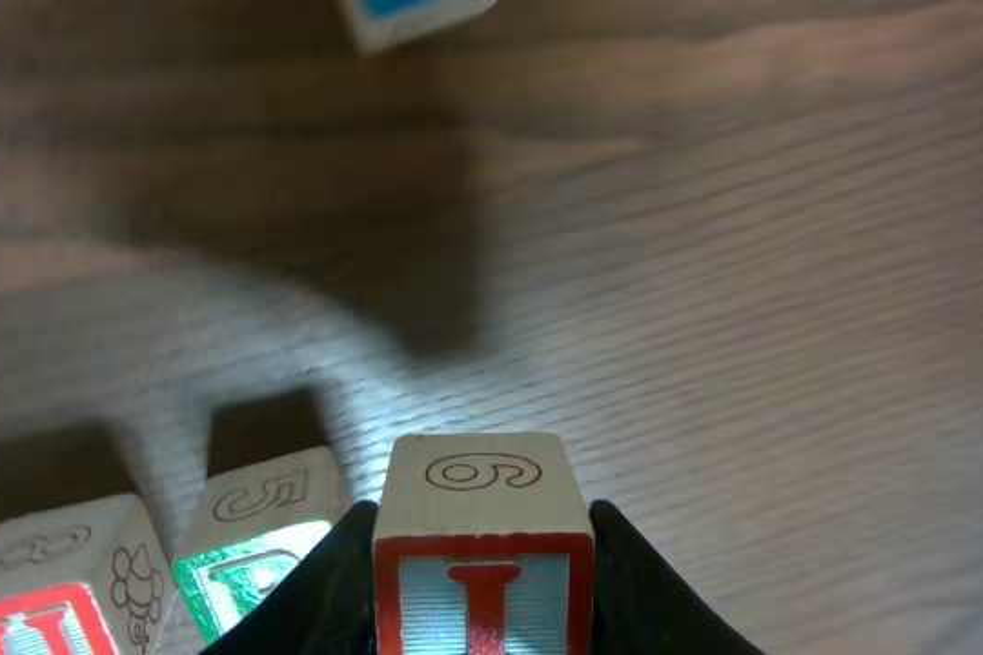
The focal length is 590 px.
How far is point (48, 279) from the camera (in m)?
0.118
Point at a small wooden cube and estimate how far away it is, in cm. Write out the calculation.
Pixel: (483, 537)
Edges: (374, 544), (592, 544)
Span in pixels = 592 - 374 = 218 px
True span ≈ 2.8 cm
Depth = focal length * true span / span in pixels = 590 * 2.8 / 218 = 7.6 cm
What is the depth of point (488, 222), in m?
0.132
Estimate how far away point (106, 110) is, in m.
0.112
